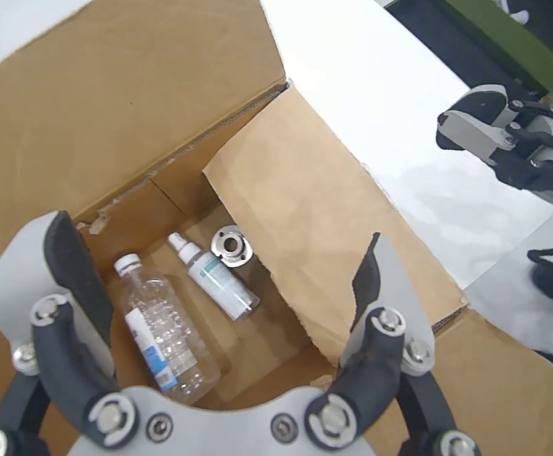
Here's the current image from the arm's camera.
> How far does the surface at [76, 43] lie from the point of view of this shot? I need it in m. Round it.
Roughly 0.17 meters.
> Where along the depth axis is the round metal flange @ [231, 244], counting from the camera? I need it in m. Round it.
Roughly 0.39 meters.
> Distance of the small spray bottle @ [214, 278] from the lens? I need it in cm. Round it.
Roughly 35 centimeters.
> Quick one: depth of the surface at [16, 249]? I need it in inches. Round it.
Roughly 3 inches.
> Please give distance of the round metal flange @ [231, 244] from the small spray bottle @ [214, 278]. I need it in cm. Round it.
Roughly 6 centimeters.
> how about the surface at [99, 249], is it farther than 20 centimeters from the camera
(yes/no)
Yes.
